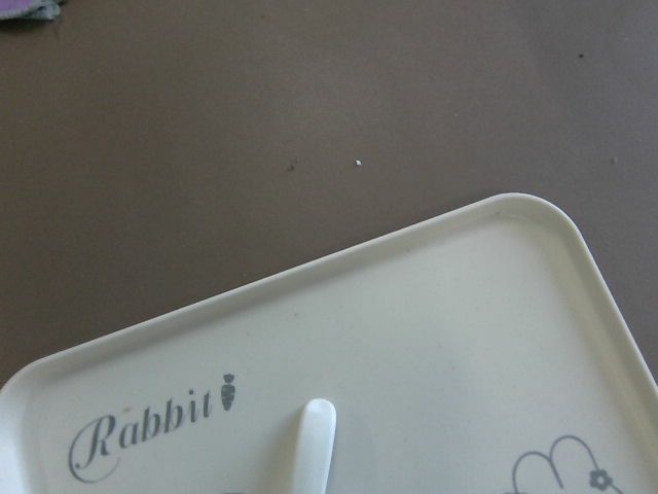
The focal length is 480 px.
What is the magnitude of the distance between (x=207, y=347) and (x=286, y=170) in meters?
0.10

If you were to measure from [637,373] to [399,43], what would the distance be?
221mm

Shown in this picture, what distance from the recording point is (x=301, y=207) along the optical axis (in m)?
0.26

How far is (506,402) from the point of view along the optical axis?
0.23 meters

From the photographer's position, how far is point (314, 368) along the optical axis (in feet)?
0.78

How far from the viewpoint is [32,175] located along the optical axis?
10.34 inches

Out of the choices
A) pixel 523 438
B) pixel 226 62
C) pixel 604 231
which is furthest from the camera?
pixel 226 62

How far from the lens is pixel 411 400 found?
23.6 cm

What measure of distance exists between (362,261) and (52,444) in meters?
0.18

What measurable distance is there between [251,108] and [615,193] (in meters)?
0.21

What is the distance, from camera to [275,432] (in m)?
0.23

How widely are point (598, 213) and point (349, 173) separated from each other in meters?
0.14

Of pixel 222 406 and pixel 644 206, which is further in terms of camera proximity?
pixel 644 206

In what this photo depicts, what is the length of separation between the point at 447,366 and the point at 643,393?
0.323ft

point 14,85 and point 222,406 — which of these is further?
point 14,85

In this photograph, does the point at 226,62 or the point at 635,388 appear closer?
the point at 635,388

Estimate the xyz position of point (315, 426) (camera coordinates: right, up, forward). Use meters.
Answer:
(-0.007, -0.089, 0.233)

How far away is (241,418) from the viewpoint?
234 millimetres

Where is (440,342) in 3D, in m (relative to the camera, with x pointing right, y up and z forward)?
(0.056, -0.049, 0.242)

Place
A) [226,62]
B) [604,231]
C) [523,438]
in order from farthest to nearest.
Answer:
[226,62] > [604,231] > [523,438]

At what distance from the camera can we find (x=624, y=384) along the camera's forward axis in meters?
0.24

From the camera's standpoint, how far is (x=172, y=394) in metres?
0.24

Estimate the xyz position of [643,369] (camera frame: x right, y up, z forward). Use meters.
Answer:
(0.158, -0.063, 0.240)
